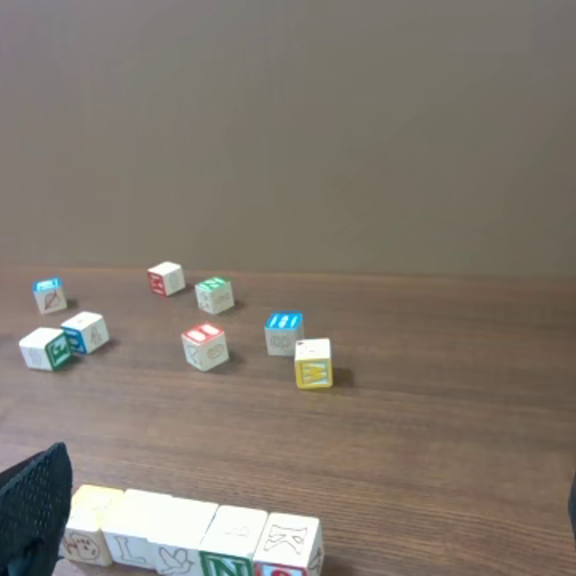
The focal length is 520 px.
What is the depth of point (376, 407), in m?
0.402
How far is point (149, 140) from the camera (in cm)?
63.7
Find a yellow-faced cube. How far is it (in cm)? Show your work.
Pixel: (314, 368)
Opposite edges: (311, 339), (314, 388)
Apparent size = sqrt((314 - 311)^2 + (388 - 339)^2) = 49 px
Physical size: about 4.1 cm
Depth = focal length * physical size / apparent size = 520 * 4.1 / 49 = 43.5 cm
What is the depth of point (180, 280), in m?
0.634
